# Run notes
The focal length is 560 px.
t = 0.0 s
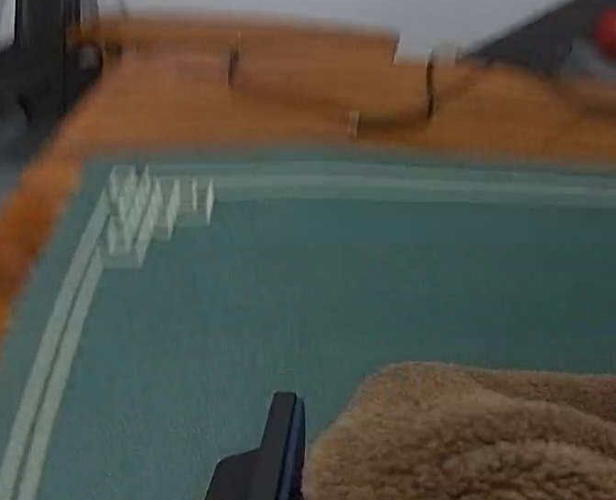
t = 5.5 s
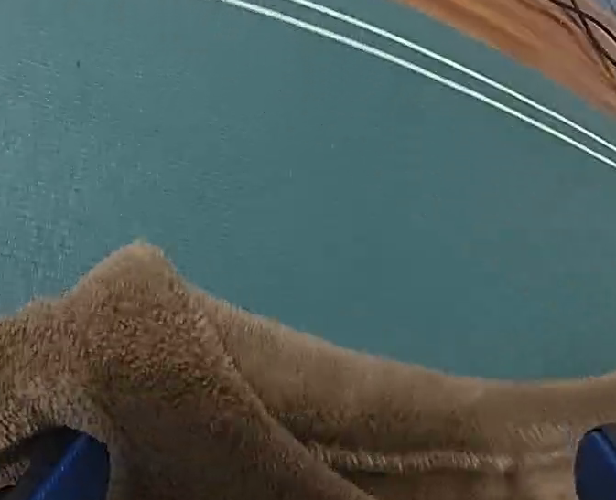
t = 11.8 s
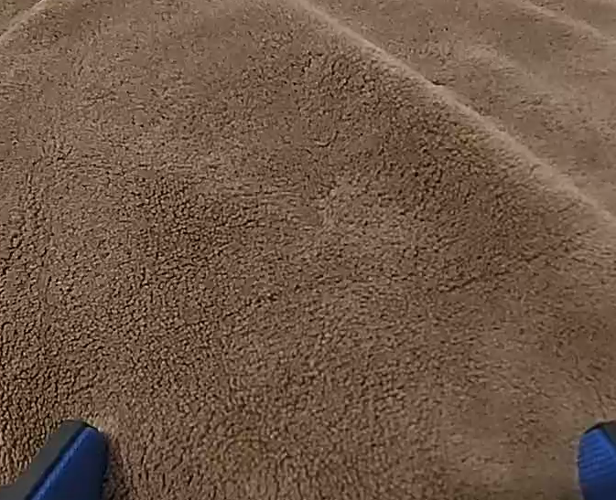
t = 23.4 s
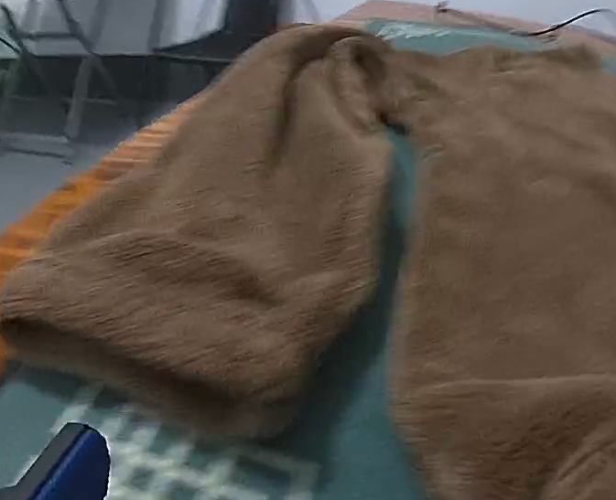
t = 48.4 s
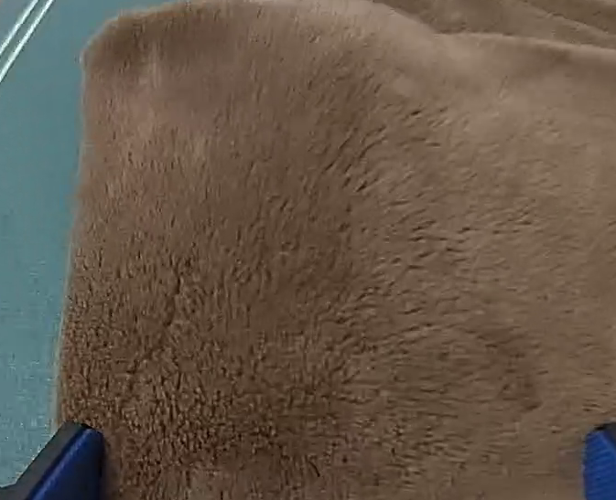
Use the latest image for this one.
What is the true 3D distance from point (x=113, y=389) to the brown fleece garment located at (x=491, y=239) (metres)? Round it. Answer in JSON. {"estimate_m": 0.08}
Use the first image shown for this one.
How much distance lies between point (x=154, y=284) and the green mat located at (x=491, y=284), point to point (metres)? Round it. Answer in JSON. {"estimate_m": 0.18}
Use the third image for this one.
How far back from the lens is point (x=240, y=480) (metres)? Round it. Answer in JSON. {"estimate_m": 0.10}
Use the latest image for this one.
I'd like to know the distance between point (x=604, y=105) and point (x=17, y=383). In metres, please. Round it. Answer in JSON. {"estimate_m": 0.17}
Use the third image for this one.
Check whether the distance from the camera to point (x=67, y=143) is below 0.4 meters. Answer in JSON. {"estimate": true}
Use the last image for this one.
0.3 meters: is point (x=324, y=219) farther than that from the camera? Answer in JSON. {"estimate": false}
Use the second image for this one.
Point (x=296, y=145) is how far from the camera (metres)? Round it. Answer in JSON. {"estimate_m": 0.18}
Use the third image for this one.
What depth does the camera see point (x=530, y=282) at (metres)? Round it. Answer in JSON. {"estimate_m": 0.12}
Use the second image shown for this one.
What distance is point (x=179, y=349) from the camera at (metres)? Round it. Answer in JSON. {"estimate_m": 0.10}
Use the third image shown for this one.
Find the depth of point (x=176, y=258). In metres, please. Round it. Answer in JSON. {"estimate_m": 0.13}
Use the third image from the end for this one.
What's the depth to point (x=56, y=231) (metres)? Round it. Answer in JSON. {"estimate_m": 0.14}
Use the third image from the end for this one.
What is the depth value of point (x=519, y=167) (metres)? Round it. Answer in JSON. {"estimate_m": 0.14}
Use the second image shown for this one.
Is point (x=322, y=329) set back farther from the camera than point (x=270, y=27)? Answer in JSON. {"estimate": false}
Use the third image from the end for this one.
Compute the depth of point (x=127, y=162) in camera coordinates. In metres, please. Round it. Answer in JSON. {"estimate_m": 0.15}
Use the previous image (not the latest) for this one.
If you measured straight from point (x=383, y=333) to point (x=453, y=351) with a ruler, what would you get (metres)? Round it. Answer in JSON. {"estimate_m": 0.03}
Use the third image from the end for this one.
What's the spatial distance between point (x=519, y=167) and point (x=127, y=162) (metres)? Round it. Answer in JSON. {"estimate_m": 0.11}
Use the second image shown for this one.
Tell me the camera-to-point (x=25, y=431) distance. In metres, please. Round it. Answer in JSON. {"estimate_m": 0.09}
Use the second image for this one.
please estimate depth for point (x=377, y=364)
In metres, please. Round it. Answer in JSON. {"estimate_m": 0.14}
